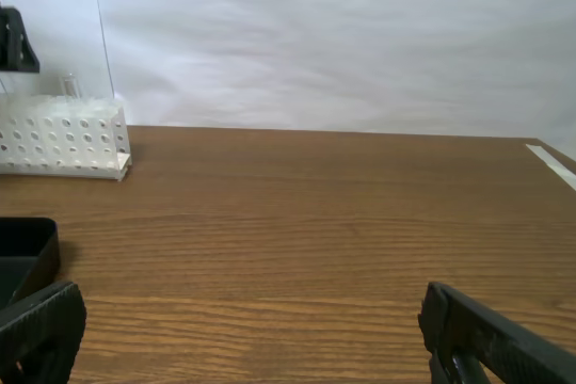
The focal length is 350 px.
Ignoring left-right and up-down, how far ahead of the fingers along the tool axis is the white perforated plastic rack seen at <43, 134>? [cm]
The fingertips would come level with the white perforated plastic rack seen at <43, 134> after a forward move of 33.6 centimeters.
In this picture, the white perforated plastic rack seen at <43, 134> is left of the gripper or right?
Horizontally, the white perforated plastic rack seen at <43, 134> is offset from the gripper to the left.
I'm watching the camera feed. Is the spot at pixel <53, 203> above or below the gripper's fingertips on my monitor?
In the photo, the spot at pixel <53, 203> is above the gripper's fingertips.
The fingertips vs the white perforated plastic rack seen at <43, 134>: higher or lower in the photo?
The fingertips are lower in the photo.
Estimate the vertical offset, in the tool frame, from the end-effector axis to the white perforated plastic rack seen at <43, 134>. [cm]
The up/down offset of the white perforated plastic rack seen at <43, 134> from the tool axis, in the tool frame, is 6.4 centimeters down.
